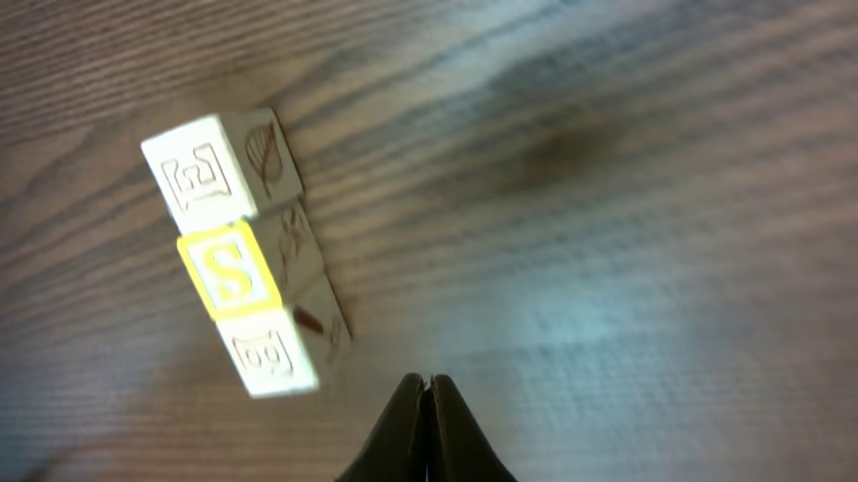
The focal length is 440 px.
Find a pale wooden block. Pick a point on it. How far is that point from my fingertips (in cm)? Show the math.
Where the fingertips would meet: at (424, 398), depth ≈ 9.5 cm
Pale wooden block: at (219, 159), depth ≈ 12.3 cm
Forward = object depth − fingertip depth = 12.3 − 9.5 = 2.8 cm
Right of the fingertips ≈ -5.8 cm
Down from the fingertips ≈ -5.7 cm
Straight-line distance = √(forward² + right² + down²) = √(2.8² + (-5.8)² + (-5.7)²) = 8.6 cm
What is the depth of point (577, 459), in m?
0.17
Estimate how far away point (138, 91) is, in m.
0.16
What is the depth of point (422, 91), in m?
0.13
